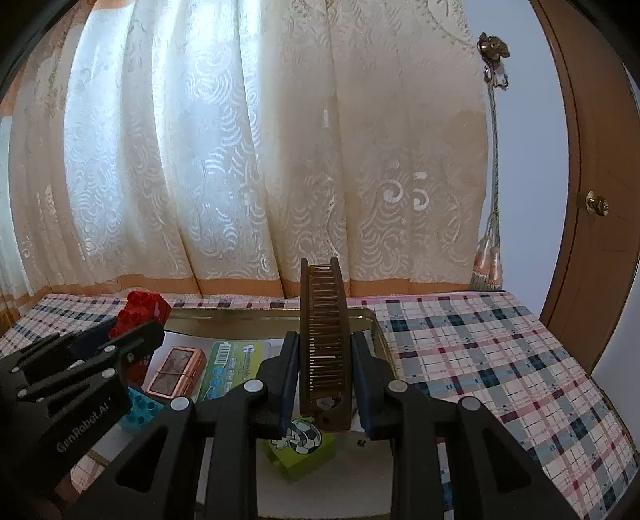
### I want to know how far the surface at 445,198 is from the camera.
The surface at 445,198 sits 0.290 m from the camera.

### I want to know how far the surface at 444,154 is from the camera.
The surface at 444,154 sits 0.261 m from the camera.

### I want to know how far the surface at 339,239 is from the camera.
The surface at 339,239 sits 0.327 m from the camera.

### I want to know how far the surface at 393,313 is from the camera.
The surface at 393,313 sits 0.324 m from the camera.

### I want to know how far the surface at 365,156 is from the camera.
The surface at 365,156 sits 0.269 m from the camera.

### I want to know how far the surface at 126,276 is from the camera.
The surface at 126,276 sits 0.387 m from the camera.

